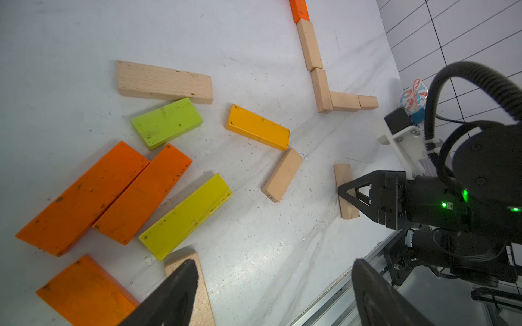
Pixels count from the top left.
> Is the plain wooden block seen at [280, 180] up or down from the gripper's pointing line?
down
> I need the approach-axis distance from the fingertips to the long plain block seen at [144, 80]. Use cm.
13.7
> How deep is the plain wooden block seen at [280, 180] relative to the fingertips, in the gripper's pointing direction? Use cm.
14.9
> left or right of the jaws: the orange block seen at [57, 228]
left
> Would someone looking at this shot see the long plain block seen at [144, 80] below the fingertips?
no
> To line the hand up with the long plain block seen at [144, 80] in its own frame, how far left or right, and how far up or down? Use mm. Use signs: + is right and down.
[-126, -75]
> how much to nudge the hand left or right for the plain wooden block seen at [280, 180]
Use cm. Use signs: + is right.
1.4
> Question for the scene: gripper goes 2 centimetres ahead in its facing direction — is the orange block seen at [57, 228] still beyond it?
yes
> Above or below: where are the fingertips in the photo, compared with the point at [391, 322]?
above
